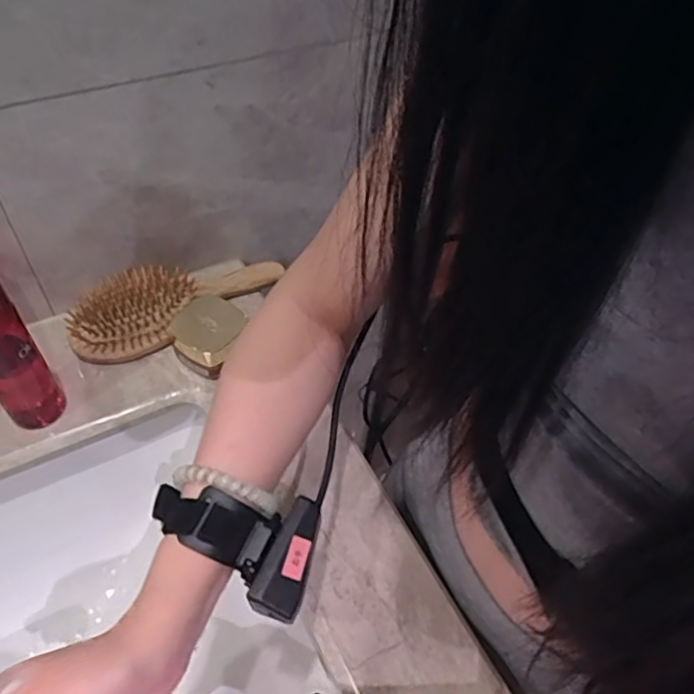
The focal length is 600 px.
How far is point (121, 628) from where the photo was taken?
33.0 centimetres

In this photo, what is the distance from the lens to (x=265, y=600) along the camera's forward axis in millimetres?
350

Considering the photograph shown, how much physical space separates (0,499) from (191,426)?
17.8 centimetres

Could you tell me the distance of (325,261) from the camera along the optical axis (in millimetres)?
379

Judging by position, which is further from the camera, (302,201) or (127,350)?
(302,201)

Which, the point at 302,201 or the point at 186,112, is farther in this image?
the point at 302,201

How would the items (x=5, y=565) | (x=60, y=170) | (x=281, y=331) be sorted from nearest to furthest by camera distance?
1. (x=281, y=331)
2. (x=60, y=170)
3. (x=5, y=565)

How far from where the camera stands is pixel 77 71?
43.6 cm

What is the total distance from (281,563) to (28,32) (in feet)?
1.267

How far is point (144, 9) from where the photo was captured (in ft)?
1.408

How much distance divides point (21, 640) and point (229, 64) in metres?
0.555

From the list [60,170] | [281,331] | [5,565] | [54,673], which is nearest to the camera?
[54,673]

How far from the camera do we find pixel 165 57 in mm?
460

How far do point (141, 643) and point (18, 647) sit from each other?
0.340 m

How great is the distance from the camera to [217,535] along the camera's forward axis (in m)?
0.345

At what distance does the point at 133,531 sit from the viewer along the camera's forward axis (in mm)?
610

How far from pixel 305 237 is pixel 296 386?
335mm

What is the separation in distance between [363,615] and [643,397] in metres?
0.295

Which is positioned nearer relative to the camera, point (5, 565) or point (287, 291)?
point (287, 291)

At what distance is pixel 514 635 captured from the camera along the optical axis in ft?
1.331

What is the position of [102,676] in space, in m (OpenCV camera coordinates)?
(-0.124, 0.168, 0.305)

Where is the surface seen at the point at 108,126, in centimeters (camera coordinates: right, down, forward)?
(-19.0, -17.6, 47.9)

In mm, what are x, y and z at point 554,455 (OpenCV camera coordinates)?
(114, 60, 329)
